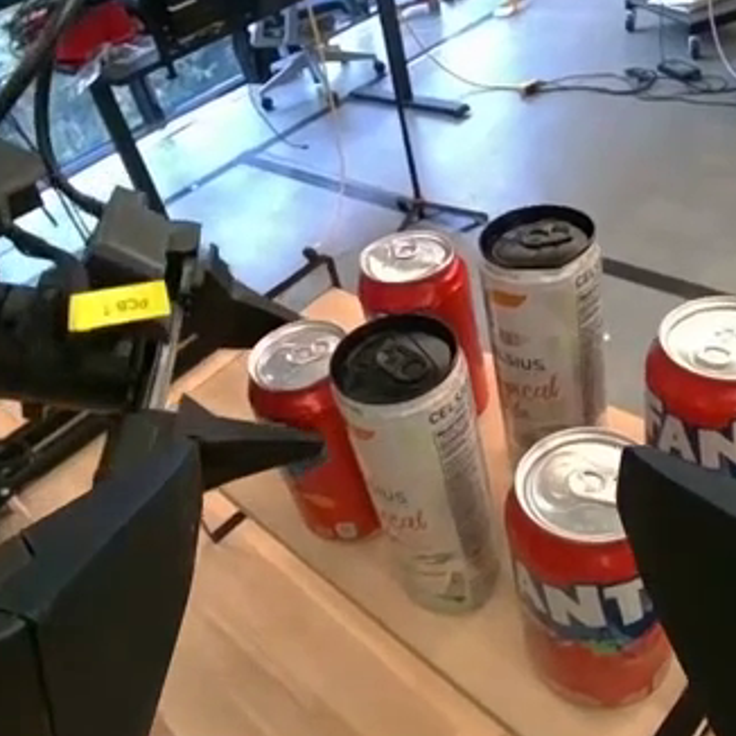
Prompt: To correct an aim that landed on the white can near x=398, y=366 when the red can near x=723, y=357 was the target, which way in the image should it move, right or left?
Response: Right.

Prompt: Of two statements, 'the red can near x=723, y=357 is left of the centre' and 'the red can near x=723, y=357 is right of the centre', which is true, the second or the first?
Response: The second.

